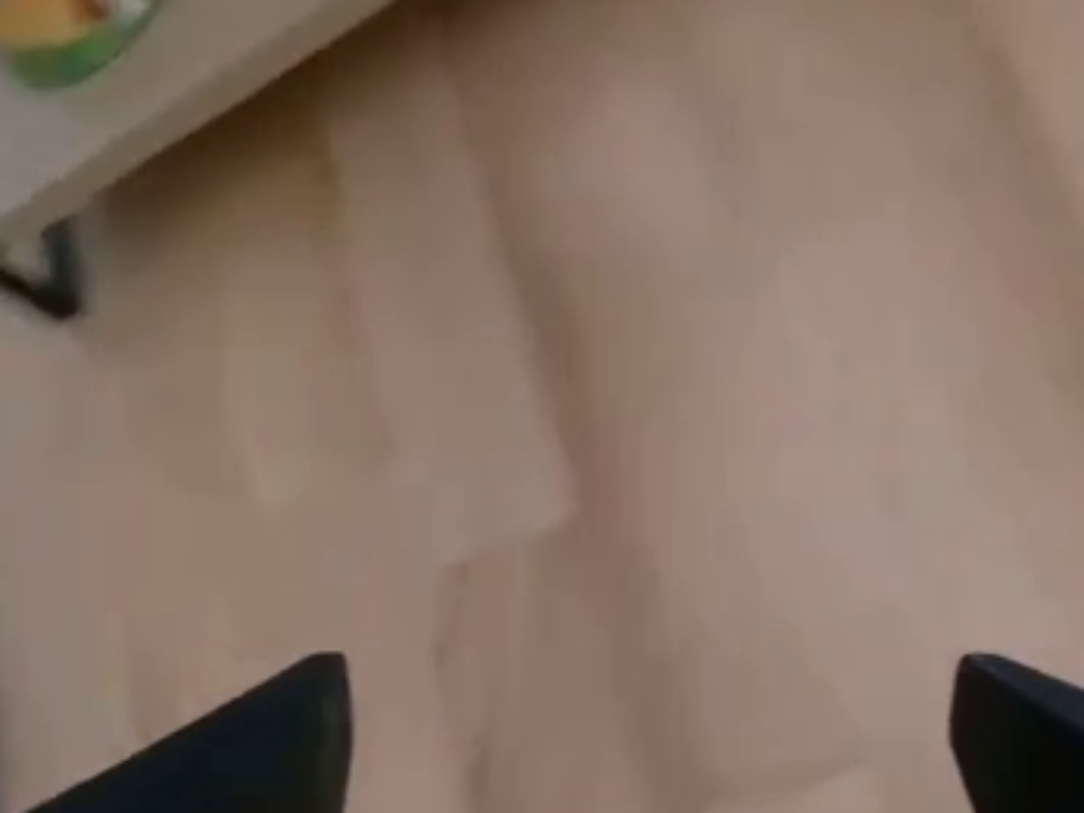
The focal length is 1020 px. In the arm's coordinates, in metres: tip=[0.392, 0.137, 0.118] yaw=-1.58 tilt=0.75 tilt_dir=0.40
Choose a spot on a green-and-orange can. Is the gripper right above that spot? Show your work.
Green-and-orange can: at (51, 7)
Going straight down, the gripper lands at: (821, 771)
Error right in the image ≈ -0.187 m
Error up in the image ≈ 0.207 m
Image right, in the arm's axes = (cos(yaw), sin(yaw)) = (cos(-1.58), sin(-1.58)) = (-0.009, -1.000)
Image up, in the arm's axes = (-sin(yaw), cos(yaw)) = (1.000, -0.009)
Move = error right × image right + error up × image up = -0.187 × (-0.009, -1.000) + 0.207 × (1.000, -0.009) = (0.209, 0.185) m
Target = tip + move = (0.392, 0.137) + (0.209, 0.185) = (0.601, 0.322) m
Length of the move = √(0.209² + 0.185²) = 0.279 m
Lined up (within 0.02 m)? 0.279 ≥ 0.02, so no
